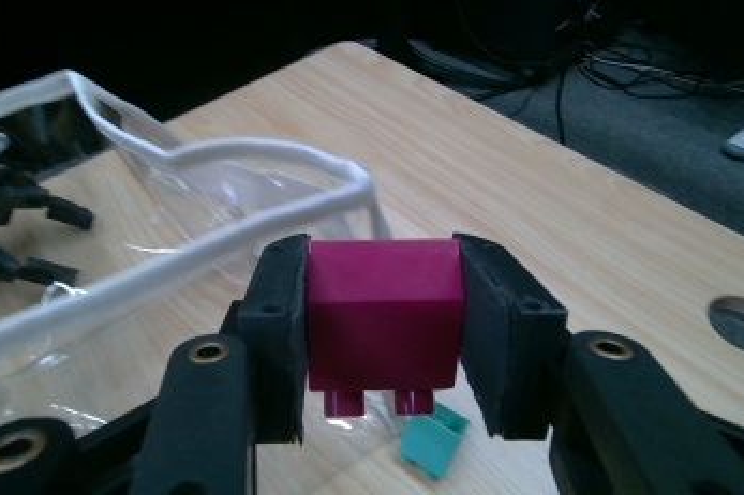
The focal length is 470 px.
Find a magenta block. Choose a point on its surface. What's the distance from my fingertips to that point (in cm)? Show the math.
Where the fingertips would meet: pixel (377, 265), depth ≈ 11.2 cm
Magenta block: pixel (380, 311), depth ≈ 8.5 cm
Ahead = object depth − fingertip depth = 8.5 − 11.2 = -2.7 cm
Right of the fingertips ≈ -0.1 cm
Down from the fingertips ≈ 0.7 cm
Total distance = √(ahead² + right² + down²) = √((-2.7)² + (-0.1)² + 0.7²) = 2.8 cm
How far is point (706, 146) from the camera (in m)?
1.397
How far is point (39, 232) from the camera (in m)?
0.448
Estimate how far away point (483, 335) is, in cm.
7.9
